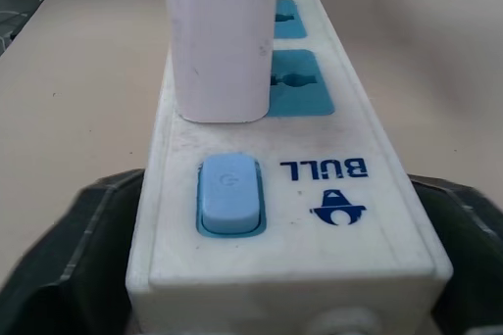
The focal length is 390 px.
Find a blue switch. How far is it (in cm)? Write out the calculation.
Location: (229, 204)
Opposite edges: (198, 194), (261, 194)
Size in the image = 261 − 198 = 63 px
Real size ≈ 1.2 cm
Depth = focal length × real size ÷ size in the image = 390 × 1.2 ÷ 63 = 7.4 cm
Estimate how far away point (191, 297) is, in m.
0.065
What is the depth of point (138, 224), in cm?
7.1
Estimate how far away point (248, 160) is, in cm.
7.8
